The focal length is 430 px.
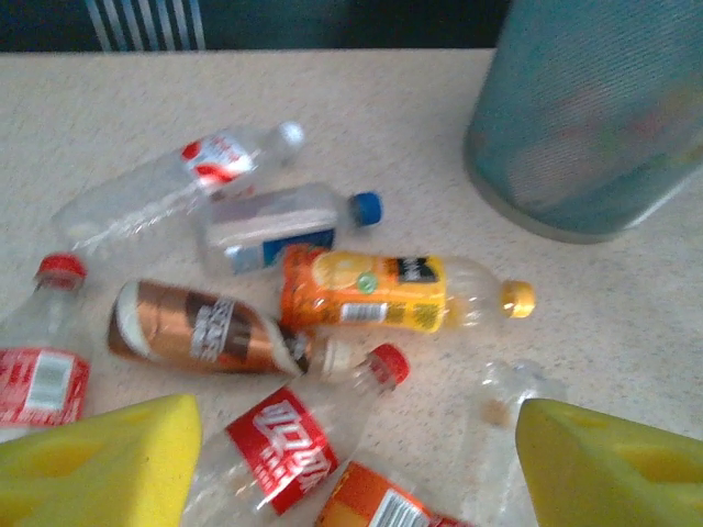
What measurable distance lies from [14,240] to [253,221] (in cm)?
21.1

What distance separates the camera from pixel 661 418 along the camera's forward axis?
0.347 metres

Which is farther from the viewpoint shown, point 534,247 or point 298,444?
point 534,247

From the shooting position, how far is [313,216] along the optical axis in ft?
1.166

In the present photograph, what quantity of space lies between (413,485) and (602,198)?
0.309 m

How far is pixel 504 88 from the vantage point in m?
0.385

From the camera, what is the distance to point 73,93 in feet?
1.546

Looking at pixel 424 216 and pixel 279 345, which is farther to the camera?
pixel 424 216

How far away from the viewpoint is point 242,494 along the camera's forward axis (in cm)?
23.8

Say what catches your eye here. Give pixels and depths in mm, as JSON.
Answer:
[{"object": "orange-labelled bottle", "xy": [379, 291], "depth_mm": 316}, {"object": "blue-capped bottle", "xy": [275, 225], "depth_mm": 346}, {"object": "red-labelled bottle", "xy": [275, 450], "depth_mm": 242}]

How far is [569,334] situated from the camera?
1.250 feet

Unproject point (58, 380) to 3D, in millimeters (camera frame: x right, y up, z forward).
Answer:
(-179, -72, 259)

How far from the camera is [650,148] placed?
337 mm

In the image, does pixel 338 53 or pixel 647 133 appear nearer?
pixel 647 133

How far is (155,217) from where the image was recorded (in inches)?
13.24

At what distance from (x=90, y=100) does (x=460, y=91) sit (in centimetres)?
44.7

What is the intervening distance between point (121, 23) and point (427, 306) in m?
0.486

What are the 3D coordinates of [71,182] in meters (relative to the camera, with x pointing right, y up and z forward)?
(-0.267, 0.077, 0.404)
